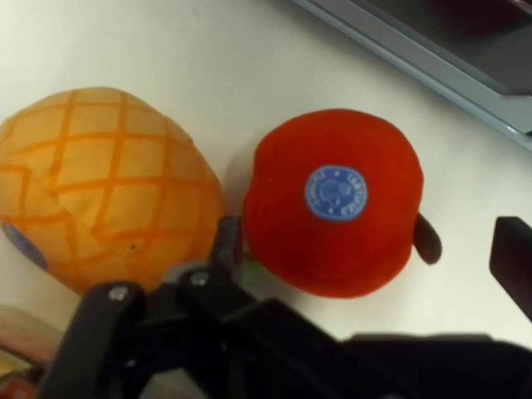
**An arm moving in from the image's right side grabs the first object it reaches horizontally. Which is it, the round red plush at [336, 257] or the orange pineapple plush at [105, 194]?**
the round red plush

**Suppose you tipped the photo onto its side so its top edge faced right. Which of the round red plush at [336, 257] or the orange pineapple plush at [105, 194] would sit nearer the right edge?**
the orange pineapple plush

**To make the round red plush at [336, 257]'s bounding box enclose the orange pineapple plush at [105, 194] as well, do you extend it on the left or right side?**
left

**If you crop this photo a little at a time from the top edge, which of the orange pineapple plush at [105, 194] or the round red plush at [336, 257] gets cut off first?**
the orange pineapple plush

